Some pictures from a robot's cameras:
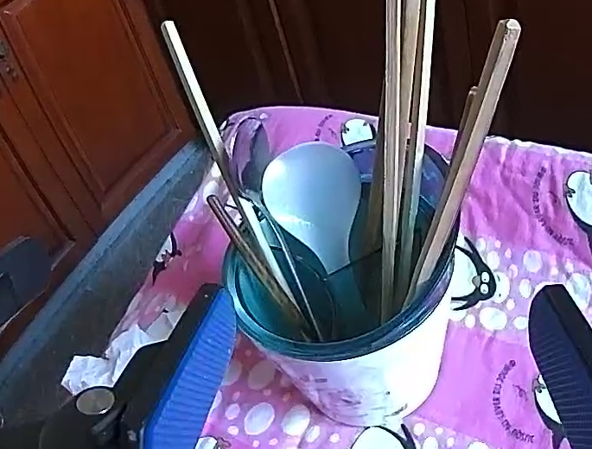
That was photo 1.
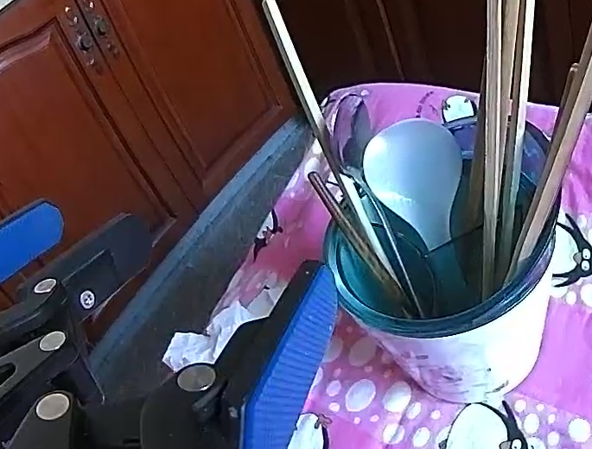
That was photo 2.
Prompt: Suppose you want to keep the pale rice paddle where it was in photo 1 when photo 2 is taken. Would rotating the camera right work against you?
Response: no

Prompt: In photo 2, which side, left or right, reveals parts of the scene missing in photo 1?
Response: left

